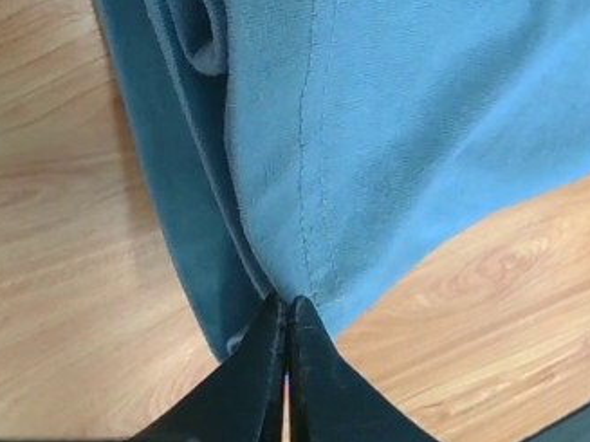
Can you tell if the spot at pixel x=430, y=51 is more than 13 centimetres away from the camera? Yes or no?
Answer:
yes
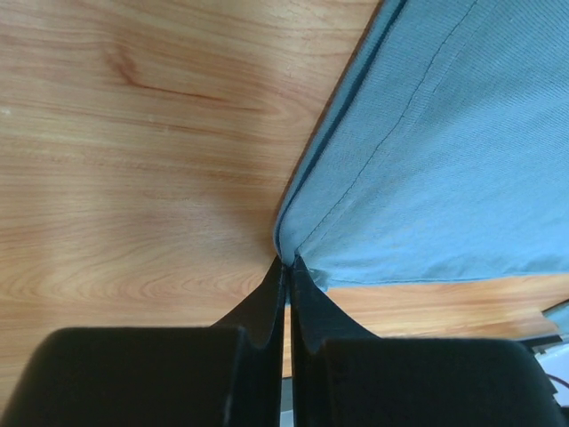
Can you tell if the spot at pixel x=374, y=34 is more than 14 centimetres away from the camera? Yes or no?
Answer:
no
